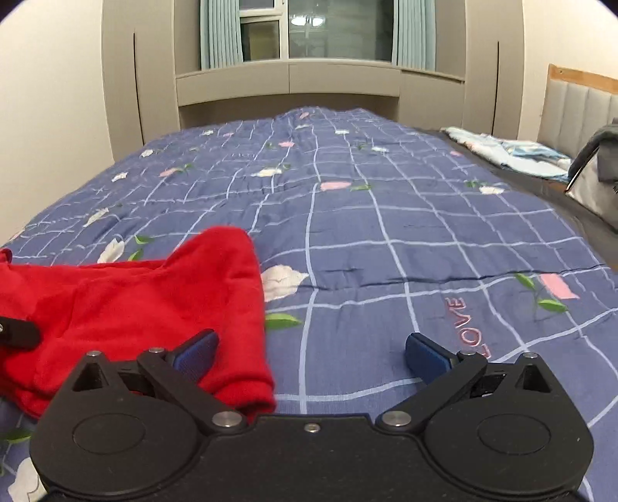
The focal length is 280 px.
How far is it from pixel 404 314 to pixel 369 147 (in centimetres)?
49.2

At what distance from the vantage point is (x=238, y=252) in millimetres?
168

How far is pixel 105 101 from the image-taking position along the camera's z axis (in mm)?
1279

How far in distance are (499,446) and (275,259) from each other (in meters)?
0.207

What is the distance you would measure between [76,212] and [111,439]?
20.57 inches

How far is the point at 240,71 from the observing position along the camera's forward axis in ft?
4.417

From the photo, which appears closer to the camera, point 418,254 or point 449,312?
point 449,312

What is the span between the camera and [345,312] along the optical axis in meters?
0.177

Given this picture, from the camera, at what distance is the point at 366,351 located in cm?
14.9

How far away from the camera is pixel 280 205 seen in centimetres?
33.2

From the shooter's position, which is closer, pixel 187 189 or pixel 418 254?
pixel 418 254

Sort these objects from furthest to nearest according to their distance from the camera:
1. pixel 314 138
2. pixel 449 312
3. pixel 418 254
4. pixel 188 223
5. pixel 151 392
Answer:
pixel 314 138, pixel 188 223, pixel 418 254, pixel 449 312, pixel 151 392

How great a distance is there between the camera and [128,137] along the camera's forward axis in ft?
4.766

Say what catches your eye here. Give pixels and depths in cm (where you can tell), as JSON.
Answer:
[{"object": "pants", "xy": [155, 305], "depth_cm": 15.6}, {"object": "headboard", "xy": [579, 104]}, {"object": "grey bag", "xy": [599, 178]}, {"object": "light blue folded cloth", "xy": [510, 153], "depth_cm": 80.7}, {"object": "blue checked quilt", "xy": [386, 232], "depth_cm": 24.9}]

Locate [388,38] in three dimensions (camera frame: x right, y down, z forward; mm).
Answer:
(654, -1963, 1860)

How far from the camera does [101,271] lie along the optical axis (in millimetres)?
196

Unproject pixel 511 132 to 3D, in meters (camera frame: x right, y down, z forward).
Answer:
(1.454, -0.976, 1.575)

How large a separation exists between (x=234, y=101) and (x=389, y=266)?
1781 millimetres
